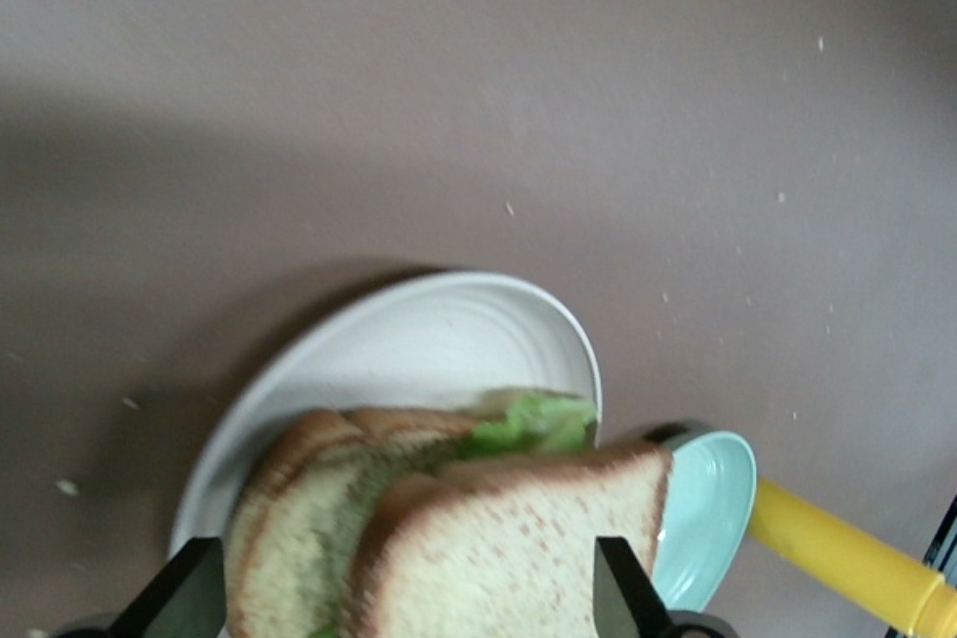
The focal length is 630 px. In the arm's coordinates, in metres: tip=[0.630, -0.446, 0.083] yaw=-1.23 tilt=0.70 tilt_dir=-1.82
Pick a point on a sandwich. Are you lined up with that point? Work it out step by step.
Sandwich: at (410, 544)
Where the gripper would land if it went straight down: (291, 408)
Error right in the image ≈ 0.011 m
Error up in the image ≈ -0.023 m
Image right, in the arm's axes = (cos(yaw), sin(yaw)) = (cos(-1.23), sin(-1.23)) = (0.334, -0.942)
Image up, in the arm's axes = (-sin(yaw), cos(yaw)) = (0.942, 0.334)
Move = error right × image right + error up × image up = 0.011 × (0.334, -0.942) + (-0.023) × (0.942, 0.334) = (-0.018, -0.018) m
Target = tip + move = (0.630, -0.446) + (-0.018, -0.018) = (0.612, -0.464) m
Length of the move = √((-0.018)² + (-0.018)²) = 0.025 m
Lined up (within 0.02 m)? 0.025 ≥ 0.02, so no
